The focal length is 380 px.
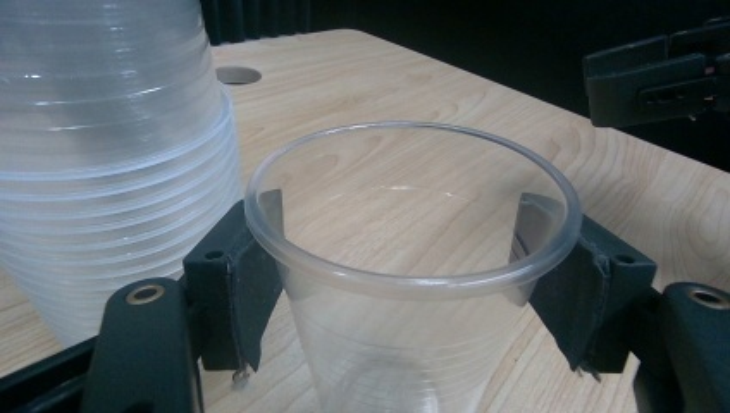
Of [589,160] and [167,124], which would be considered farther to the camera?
[589,160]

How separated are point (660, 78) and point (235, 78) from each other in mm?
351

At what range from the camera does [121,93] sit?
7.9 centimetres

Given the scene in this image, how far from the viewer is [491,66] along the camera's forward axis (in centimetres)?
122.6

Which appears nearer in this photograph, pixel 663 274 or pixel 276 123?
pixel 663 274

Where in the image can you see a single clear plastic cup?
[405,345]

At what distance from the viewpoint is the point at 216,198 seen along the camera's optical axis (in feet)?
0.36

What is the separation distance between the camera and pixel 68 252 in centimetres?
9.1

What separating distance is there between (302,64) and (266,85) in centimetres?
7.4

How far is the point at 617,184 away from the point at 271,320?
0.28m

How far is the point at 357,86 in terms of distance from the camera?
1.243ft

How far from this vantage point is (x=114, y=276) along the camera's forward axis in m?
0.10

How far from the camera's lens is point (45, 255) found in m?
0.09

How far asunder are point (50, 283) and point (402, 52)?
475 millimetres

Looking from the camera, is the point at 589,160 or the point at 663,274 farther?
the point at 589,160

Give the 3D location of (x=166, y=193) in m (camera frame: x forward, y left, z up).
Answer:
(0.094, 0.050, 0.003)

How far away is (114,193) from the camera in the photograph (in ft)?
0.28

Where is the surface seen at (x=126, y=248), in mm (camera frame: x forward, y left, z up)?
(95, 61, -11)
